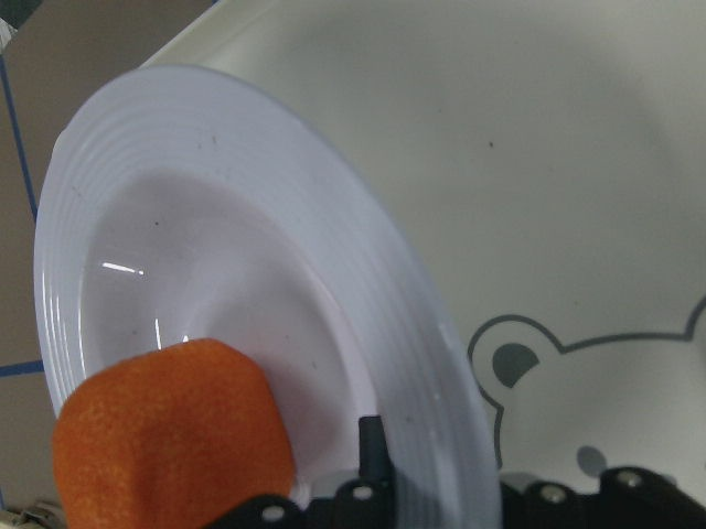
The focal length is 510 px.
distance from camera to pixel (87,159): 176 millimeters
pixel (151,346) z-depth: 216 millimeters
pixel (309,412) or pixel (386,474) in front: pixel (386,474)
